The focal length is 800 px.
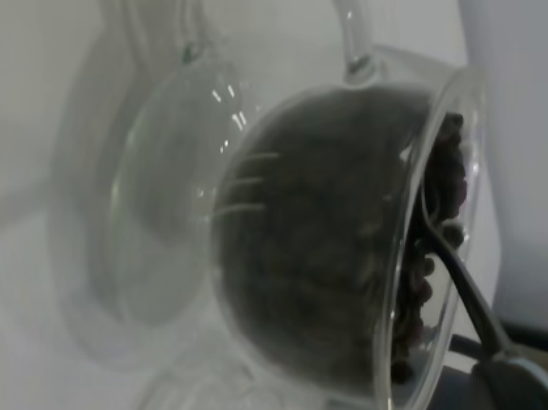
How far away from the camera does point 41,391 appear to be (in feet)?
0.638

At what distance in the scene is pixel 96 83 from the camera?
197mm

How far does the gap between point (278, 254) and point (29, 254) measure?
0.058m

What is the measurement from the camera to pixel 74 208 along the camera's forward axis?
19.6 cm

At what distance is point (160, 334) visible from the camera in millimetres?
243

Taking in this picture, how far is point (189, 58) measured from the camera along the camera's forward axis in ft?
0.773

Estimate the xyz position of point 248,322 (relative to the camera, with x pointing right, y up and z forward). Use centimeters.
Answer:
(-0.6, -3.0, 20.3)

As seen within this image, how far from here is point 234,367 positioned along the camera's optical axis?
11.65 inches

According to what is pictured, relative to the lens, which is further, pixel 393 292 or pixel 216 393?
pixel 216 393

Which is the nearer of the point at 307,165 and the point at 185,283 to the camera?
the point at 307,165

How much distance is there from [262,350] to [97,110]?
0.074 m

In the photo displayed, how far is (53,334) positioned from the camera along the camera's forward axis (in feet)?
0.642

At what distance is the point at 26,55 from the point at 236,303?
0.258 ft

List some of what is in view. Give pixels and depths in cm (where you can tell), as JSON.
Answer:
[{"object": "coffee cup", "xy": [315, 244], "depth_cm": 18.6}, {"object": "beans", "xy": [447, 184]}]

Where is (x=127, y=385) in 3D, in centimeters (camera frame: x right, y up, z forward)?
(-4.2, -5.3, 23.0)

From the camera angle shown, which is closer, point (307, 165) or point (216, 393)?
point (307, 165)

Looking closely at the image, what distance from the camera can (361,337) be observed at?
0.184 m

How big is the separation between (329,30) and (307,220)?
0.549 ft
